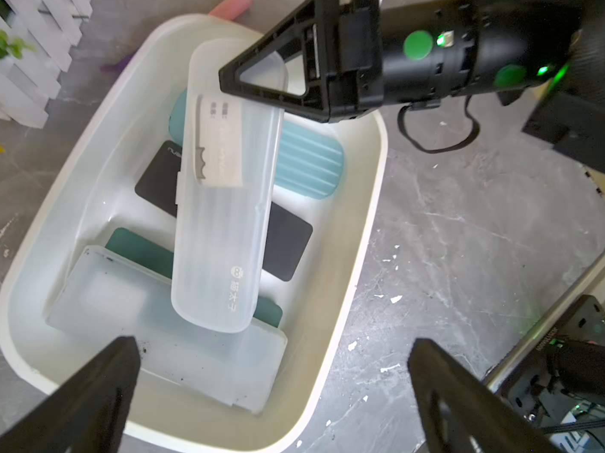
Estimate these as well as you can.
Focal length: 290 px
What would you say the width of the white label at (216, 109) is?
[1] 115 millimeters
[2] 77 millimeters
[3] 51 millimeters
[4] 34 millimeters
4
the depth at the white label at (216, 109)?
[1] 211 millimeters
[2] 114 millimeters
1
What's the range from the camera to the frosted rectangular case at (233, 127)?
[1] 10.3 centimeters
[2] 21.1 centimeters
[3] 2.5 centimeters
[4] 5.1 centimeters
2
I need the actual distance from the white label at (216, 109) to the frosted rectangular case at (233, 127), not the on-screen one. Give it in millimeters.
18 millimeters
